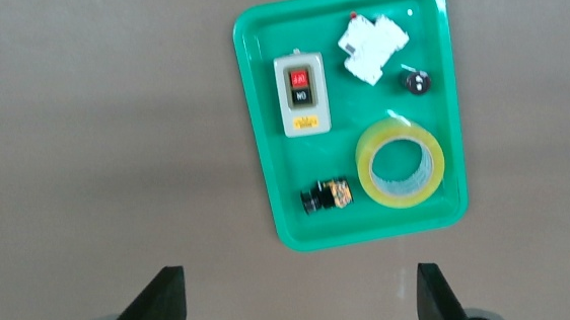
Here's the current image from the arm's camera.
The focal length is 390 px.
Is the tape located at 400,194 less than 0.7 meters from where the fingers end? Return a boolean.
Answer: True
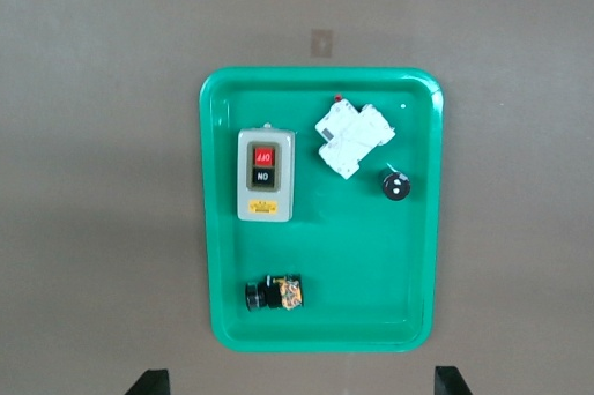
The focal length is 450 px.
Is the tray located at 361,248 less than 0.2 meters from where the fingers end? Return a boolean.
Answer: False
